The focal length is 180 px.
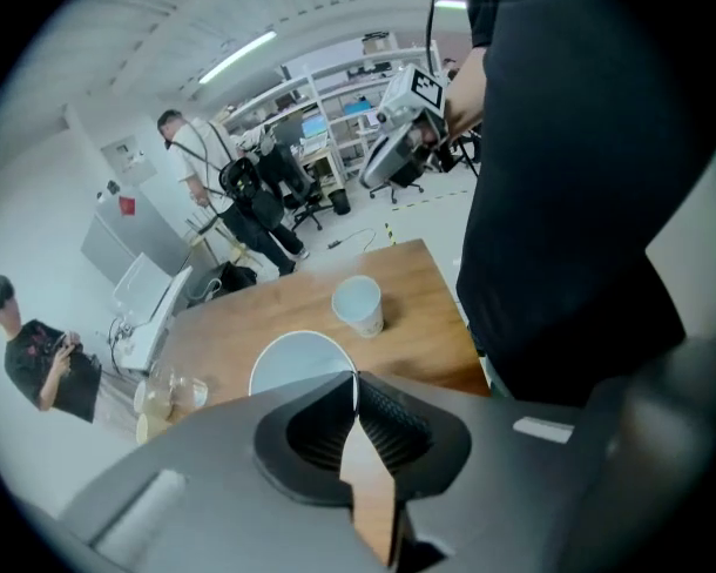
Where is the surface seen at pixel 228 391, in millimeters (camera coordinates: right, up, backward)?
(-291, -240, -312)

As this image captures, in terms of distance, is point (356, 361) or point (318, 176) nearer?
point (356, 361)

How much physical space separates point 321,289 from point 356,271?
9.4cm

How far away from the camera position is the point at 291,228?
2.24m

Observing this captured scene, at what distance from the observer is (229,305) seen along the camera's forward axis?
48.5cm

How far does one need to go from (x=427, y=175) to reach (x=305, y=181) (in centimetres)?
184.9

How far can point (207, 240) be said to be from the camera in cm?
157.2

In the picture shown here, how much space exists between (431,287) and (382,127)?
0.976 ft

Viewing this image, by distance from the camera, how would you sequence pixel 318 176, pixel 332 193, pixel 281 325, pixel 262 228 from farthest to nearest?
pixel 318 176 → pixel 332 193 → pixel 262 228 → pixel 281 325

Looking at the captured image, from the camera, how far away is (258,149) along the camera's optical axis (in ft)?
4.08

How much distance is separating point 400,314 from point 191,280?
5.787 feet

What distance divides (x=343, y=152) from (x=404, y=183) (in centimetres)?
414.7

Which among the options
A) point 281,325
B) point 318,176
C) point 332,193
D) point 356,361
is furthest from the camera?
point 318,176

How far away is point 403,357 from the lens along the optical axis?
0.27 m

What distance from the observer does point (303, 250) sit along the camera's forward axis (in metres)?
1.90

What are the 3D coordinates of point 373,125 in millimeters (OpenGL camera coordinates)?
(258, 2505, -2158)

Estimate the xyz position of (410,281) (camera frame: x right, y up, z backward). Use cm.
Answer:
(10.7, 1.1, -35.5)

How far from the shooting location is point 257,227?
3.993 ft

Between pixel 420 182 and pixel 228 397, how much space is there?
289.4 centimetres

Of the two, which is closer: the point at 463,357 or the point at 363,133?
the point at 463,357

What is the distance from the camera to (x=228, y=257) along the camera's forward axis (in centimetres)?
192.3

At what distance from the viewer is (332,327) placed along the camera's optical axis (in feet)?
1.13

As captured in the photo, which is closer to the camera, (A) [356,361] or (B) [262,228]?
(A) [356,361]
